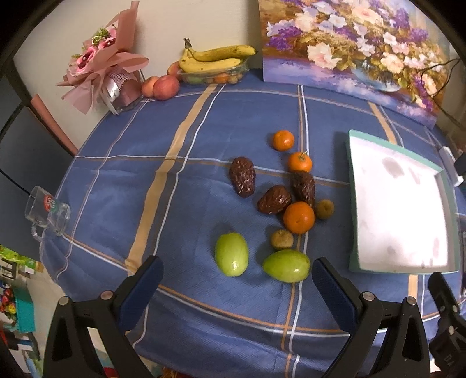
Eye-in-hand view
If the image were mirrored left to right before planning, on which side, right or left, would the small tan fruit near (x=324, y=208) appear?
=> left
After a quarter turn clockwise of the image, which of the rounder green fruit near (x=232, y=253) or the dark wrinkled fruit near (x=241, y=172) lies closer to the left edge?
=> the rounder green fruit
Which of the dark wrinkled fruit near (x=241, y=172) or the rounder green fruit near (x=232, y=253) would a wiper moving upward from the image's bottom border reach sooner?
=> the rounder green fruit
